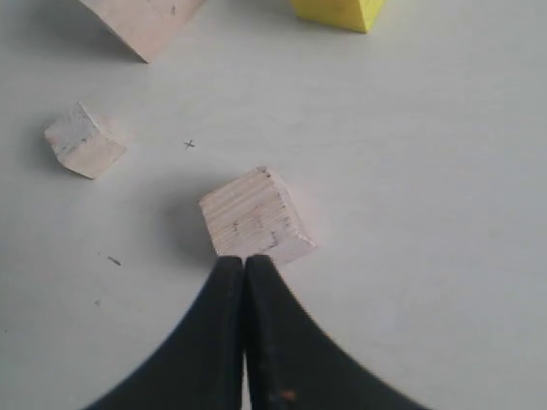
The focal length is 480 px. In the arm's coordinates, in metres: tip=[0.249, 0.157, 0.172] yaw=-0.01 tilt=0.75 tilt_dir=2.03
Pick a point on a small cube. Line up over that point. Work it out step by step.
Small cube: at (85, 145)
Spot straight below the gripper: (358, 302)
Error right in the picture ≈ -0.196 m
Error up in the picture ≈ 0.115 m
Picture right, in the arm's axes = (cos(yaw), sin(yaw)) = (cos(-0.01), sin(-0.01)) = (1.000, -0.010)
Picture up, in the arm's axes = (-sin(yaw), cos(yaw)) = (0.010, 1.000)
Move = error right × picture right + error up × picture up = -0.196 × (1.000, -0.010) + 0.115 × (0.010, 1.000) = (-0.195, 0.117) m
Target = tip + move = (0.249, 0.157) + (-0.195, 0.117) = (0.054, 0.274) m
Length of the move = √((-0.195)² + 0.117²) = 0.227 m
Lined up to begin with (within 0.02 m)? 0.227 ≥ 0.02, so no
